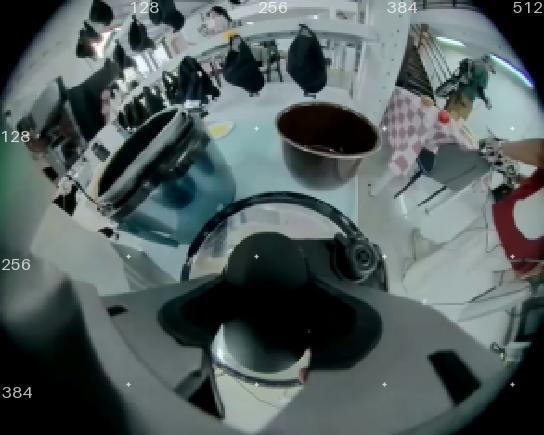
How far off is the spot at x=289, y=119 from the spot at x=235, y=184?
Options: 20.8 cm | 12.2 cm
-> 20.8 cm
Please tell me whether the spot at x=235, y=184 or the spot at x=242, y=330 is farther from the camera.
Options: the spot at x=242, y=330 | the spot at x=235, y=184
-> the spot at x=235, y=184
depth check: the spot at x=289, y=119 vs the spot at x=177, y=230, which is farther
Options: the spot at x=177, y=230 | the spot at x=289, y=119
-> the spot at x=289, y=119
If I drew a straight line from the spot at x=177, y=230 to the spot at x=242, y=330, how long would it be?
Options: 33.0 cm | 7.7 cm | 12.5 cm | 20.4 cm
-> 20.4 cm
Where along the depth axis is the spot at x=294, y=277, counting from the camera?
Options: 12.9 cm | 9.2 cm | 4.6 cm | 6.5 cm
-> 9.2 cm
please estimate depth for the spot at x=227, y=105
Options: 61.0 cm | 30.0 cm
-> 61.0 cm
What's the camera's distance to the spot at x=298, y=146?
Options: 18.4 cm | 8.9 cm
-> 18.4 cm
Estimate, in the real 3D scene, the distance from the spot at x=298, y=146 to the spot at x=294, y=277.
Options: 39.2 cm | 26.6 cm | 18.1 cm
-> 18.1 cm
